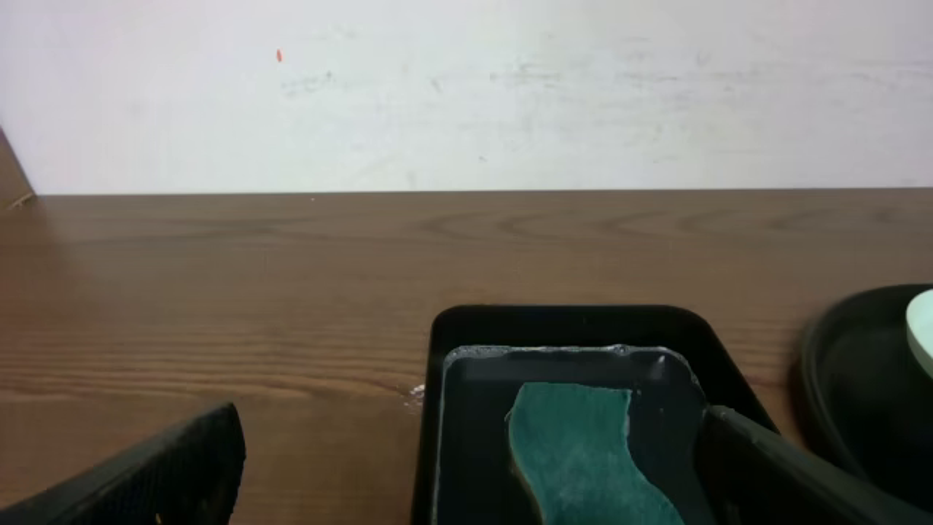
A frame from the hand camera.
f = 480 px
Which vertical image direction should the gripper follow to keep its distance from the green sponge at x=585, y=481?
(A) up
(B) down
Answer: A
would the gripper's fingertips end up short of the small rectangular tray at x=668, y=327 after going 300 millimeters forward?
(A) Yes
(B) No
Answer: B
Determine whether the green sponge at x=585, y=481 lies to the left or right of the gripper fingers in image coordinates.
(A) left
(B) right
Answer: B
Is a rightward move of the small rectangular tray at x=668, y=327 required to bring it in line with the stationary gripper?
(A) No
(B) Yes
Answer: A
